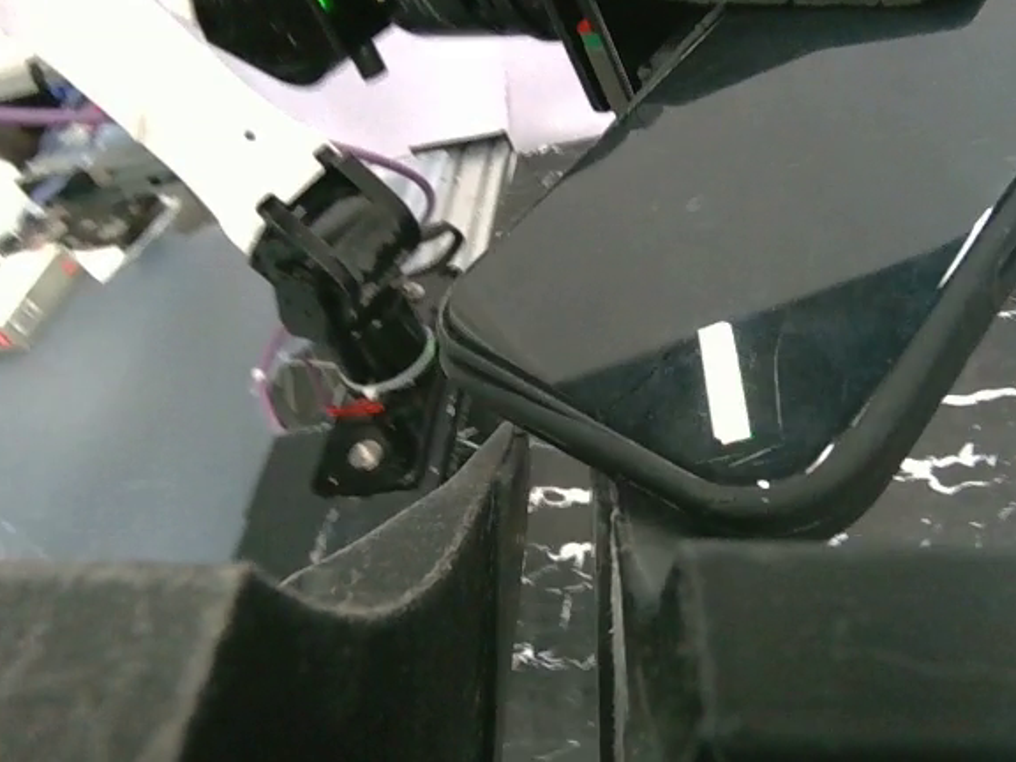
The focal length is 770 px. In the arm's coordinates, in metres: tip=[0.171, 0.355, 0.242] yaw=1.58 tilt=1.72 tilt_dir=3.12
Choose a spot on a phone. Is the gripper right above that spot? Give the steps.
Phone: at (722, 320)
Spot straight below the gripper: (555, 436)
Gap right in the image ~ 0.035 m
Gap up in the image ~ -0.025 m (as if seen from straight overhead; perspective puts the point's pixel above the landing spot)
Image right, in the arm's axes = (cos(yaw), sin(yaw)) = (cos(1.58), sin(1.58)) = (-0.009, 1.000)
Image up, in the arm's axes = (-sin(yaw), cos(yaw)) = (-1.000, -0.009)
Move = gap right * image right + gap up * image up = 0.035 * (-0.009, 1.000) + (-0.025) * (-1.000, -0.009) = (0.025, 0.035) m
Target = tip + move = (0.171, 0.355) + (0.025, 0.035) = (0.196, 0.390) m
Length of the move = sqrt(0.025**2 + 0.035**2) = 0.043 m
Lined up (within 0.02 m)? 0.043 >= 0.02, so no
